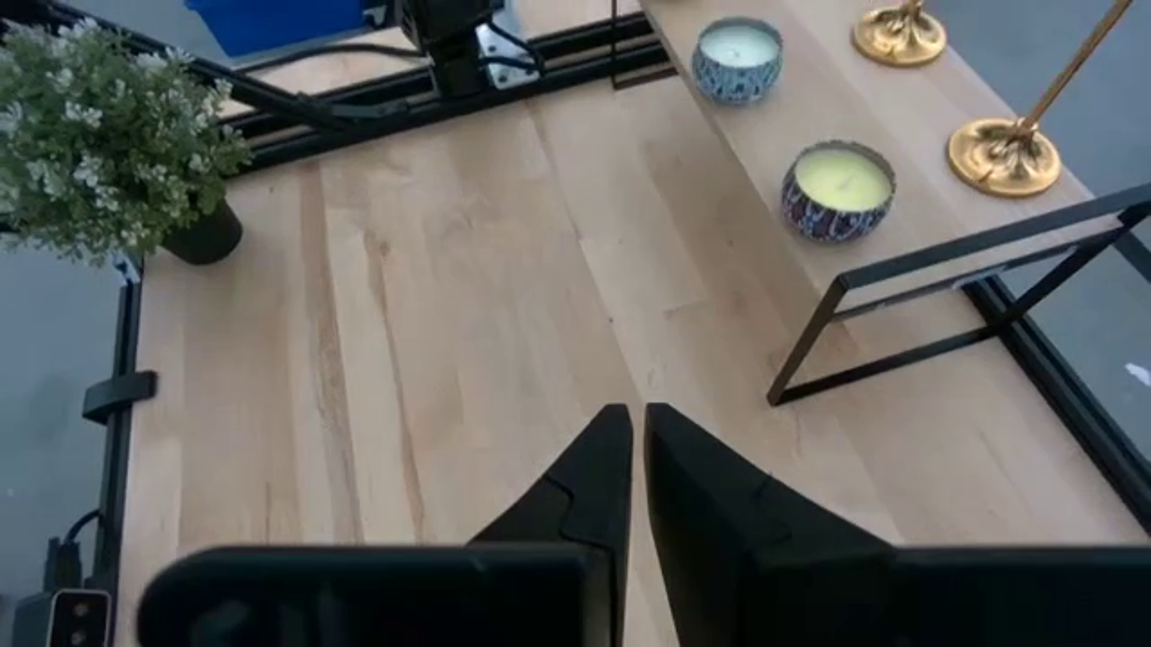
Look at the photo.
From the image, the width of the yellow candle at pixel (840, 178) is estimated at 6 centimeters.
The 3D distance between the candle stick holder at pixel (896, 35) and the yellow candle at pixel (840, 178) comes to 18 centimeters.
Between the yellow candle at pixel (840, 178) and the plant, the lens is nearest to the yellow candle.
